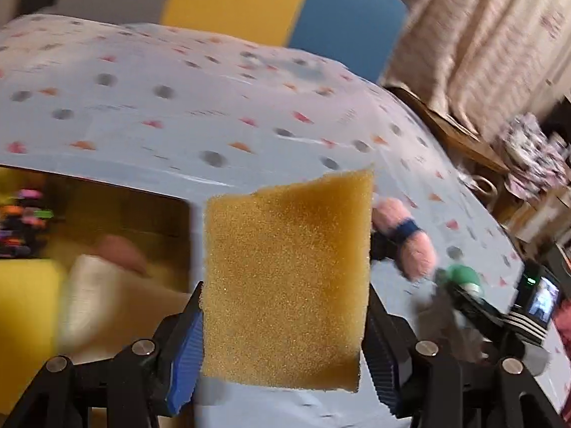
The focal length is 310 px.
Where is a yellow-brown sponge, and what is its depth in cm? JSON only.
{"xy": [287, 282], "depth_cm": 9.4}
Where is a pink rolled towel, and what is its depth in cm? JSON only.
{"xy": [408, 242], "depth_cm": 38.6}
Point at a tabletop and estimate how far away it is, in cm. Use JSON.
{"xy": [190, 117], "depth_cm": 44.0}
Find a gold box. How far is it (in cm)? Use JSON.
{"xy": [124, 206], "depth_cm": 24.5}
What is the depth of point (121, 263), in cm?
19.9
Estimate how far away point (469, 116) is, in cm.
123.4
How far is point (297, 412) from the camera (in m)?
0.210
